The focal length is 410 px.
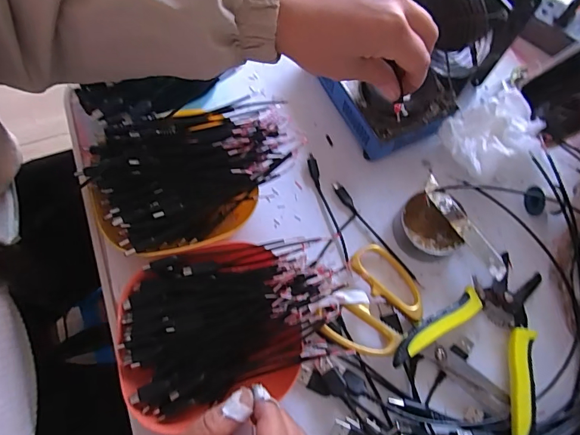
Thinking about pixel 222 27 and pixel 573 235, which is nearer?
pixel 222 27

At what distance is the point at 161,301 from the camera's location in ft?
1.068

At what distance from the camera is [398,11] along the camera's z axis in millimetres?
263

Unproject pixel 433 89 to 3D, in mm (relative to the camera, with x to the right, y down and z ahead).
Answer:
(140, -124, 399)

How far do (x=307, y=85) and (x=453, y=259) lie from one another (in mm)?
238

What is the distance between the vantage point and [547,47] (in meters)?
0.481

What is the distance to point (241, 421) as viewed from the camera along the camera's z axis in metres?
0.249

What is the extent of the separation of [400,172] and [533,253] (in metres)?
0.148

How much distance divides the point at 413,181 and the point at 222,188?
0.636 ft

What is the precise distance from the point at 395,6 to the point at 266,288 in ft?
0.708

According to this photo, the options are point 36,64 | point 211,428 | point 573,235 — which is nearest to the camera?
point 211,428

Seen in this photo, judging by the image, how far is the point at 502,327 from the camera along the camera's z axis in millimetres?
358

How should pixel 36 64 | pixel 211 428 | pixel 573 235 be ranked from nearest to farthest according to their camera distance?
1. pixel 211 428
2. pixel 36 64
3. pixel 573 235

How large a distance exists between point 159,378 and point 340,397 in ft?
0.458

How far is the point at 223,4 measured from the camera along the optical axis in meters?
0.254

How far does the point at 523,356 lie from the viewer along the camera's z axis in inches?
13.33

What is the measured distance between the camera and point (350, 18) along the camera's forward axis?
26.4 cm

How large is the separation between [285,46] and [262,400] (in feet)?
0.770

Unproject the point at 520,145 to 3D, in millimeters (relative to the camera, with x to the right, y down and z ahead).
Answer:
(214, -67, 379)

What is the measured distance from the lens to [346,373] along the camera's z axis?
341mm

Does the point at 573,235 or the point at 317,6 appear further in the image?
the point at 573,235

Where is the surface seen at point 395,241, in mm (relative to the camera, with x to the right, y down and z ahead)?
(101, 23, 392)

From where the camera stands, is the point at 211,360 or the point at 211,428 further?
the point at 211,360
